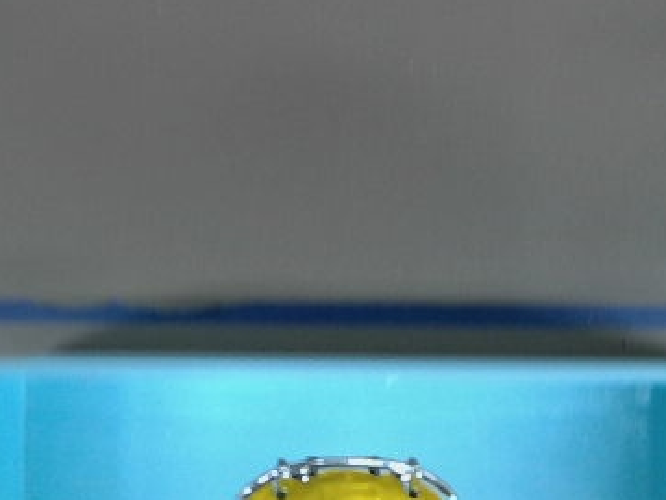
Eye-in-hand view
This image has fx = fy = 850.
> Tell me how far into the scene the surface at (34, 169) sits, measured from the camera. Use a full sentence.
The range from the camera to the surface at (34, 169) is 37.6 centimeters.
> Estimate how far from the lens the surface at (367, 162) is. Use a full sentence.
From where the picture was taken, the surface at (367, 162) is about 38.0 centimeters away.
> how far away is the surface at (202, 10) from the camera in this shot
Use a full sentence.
The photo places the surface at (202, 10) at a depth of 38.0 centimeters.
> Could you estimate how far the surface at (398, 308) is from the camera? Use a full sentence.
Seen from the camera, the surface at (398, 308) lies at a depth of 38.1 centimeters.
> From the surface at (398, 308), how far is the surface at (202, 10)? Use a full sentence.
Taking depth into account, the surface at (398, 308) and the surface at (202, 10) are 15.9 centimeters apart.
